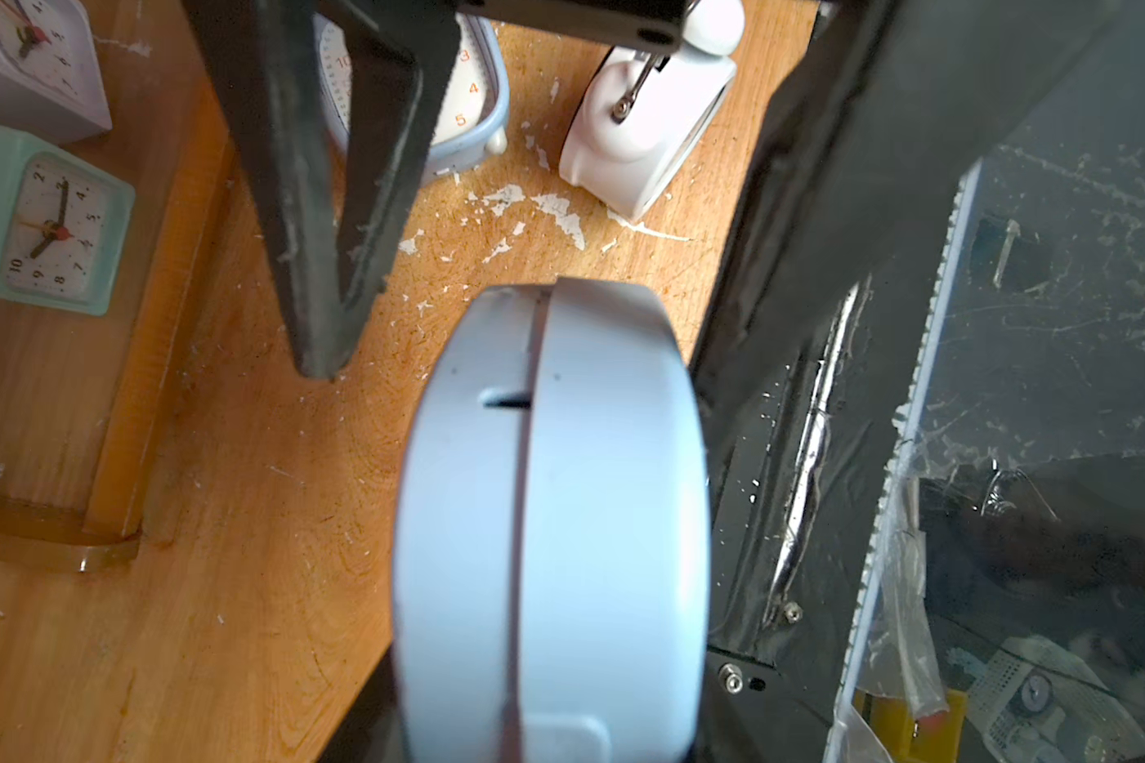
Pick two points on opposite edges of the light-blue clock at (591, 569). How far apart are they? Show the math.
Real size: about 4.0 cm
Edge pixels: (392, 563), (709, 574)
Size in pixels = sqrt((709 - 392)^2 + (574 - 563)^2) = 317 px
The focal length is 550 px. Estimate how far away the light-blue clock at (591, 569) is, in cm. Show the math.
Distance from the camera = focal length * real size / size in pixels = 550 * 4.0 / 317 = 6.9 cm
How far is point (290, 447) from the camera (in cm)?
28.3
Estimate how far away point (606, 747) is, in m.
0.068
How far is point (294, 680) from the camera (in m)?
0.279
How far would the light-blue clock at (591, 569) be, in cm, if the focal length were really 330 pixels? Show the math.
Distance from the camera = focal length * real size / size in pixels = 330 * 4.0 / 317 = 4.2 cm
